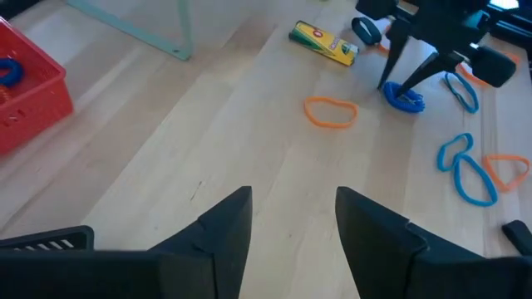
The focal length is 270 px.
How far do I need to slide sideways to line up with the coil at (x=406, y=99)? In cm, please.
right by 17.8
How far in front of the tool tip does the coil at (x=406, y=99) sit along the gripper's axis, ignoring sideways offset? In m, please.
0.274
